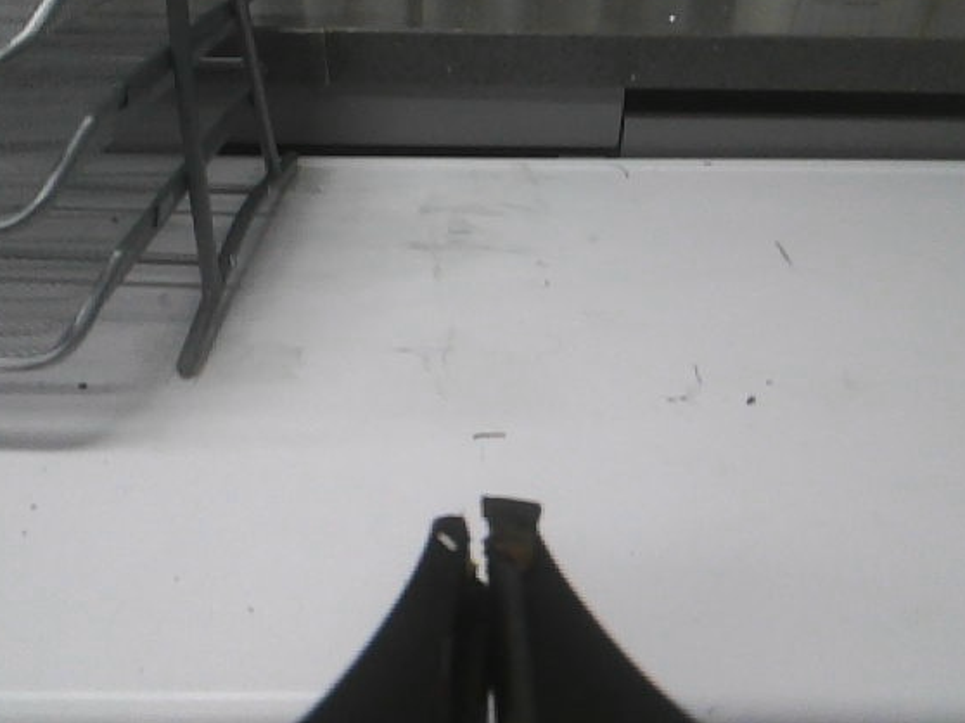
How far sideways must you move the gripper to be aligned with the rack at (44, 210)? 17.1 centimetres left
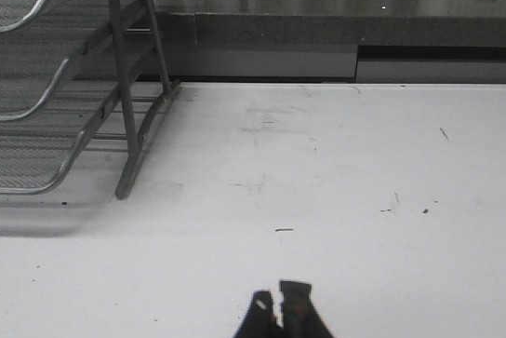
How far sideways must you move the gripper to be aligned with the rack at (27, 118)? 18.0 centimetres left
